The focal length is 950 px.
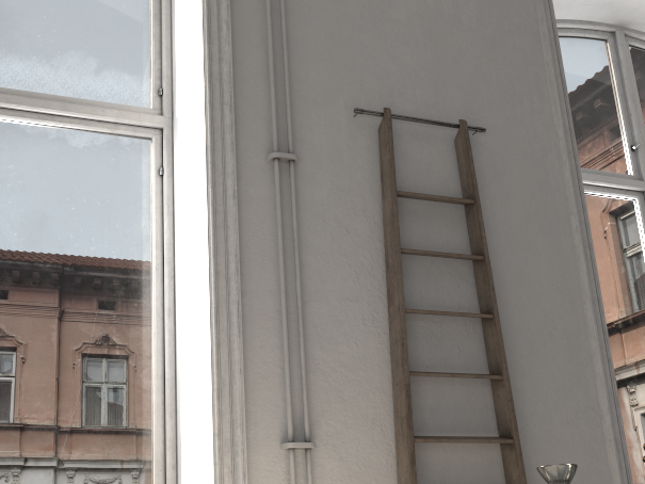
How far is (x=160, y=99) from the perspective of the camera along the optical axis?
4.29 m

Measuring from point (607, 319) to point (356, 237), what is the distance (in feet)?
5.83

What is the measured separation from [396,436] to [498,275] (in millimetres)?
912

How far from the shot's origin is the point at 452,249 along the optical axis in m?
4.08

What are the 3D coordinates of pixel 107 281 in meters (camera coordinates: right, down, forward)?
(-0.90, 0.17, 3.91)

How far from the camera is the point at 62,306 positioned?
150 inches

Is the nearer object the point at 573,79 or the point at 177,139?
the point at 177,139

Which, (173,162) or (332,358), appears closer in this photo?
(332,358)

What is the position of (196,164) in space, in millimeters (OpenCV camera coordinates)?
(-513, -315, 3842)

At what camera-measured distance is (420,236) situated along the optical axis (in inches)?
159

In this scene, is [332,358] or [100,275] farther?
[100,275]

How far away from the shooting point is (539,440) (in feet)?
12.9

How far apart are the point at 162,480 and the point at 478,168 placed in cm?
193

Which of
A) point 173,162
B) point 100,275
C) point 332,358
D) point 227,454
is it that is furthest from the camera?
point 173,162

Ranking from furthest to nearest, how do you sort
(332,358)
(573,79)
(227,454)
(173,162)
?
1. (573,79)
2. (173,162)
3. (332,358)
4. (227,454)

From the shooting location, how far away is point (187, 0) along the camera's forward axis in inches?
165

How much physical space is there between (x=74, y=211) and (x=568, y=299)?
2198 mm

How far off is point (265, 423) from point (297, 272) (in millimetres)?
602

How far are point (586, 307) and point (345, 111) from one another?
54.5 inches

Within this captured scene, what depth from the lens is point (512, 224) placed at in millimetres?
4260

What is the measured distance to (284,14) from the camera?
4072mm

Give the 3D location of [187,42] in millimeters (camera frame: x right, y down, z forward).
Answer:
(-595, -877, 4140)

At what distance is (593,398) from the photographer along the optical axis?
412cm
